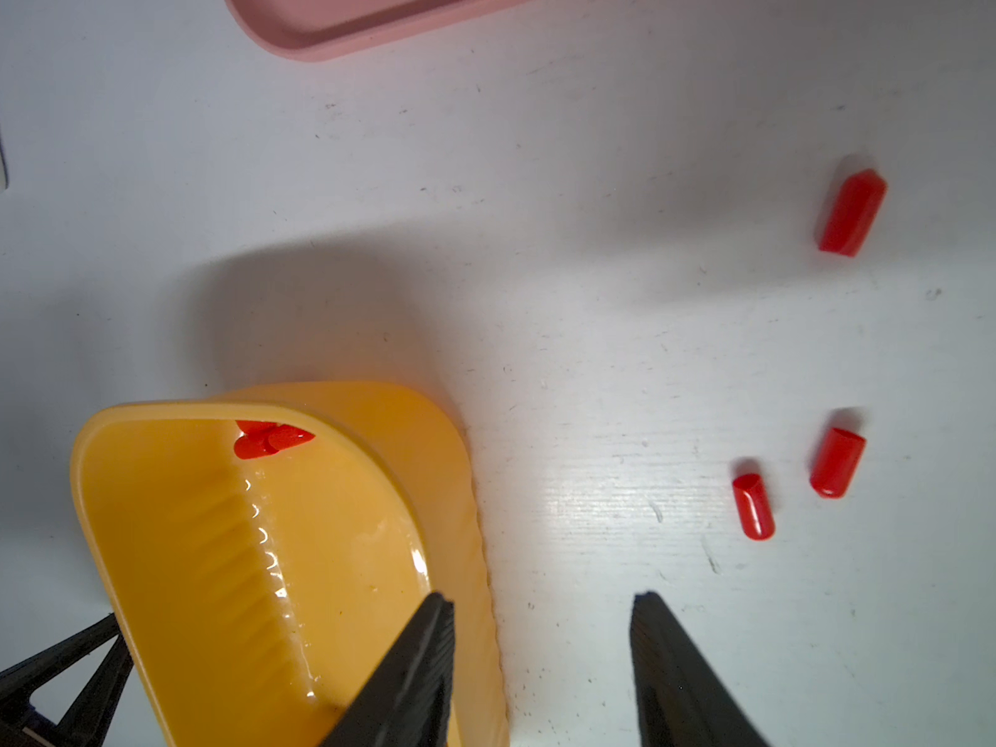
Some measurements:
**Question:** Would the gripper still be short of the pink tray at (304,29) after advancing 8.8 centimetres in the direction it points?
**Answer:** Yes.

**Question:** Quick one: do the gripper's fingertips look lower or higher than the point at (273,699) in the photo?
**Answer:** Higher.

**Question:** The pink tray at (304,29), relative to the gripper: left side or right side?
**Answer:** Left.

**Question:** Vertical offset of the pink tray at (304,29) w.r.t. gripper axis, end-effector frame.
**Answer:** 12.6 centimetres up.

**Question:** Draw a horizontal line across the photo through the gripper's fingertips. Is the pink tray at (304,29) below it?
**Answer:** No.

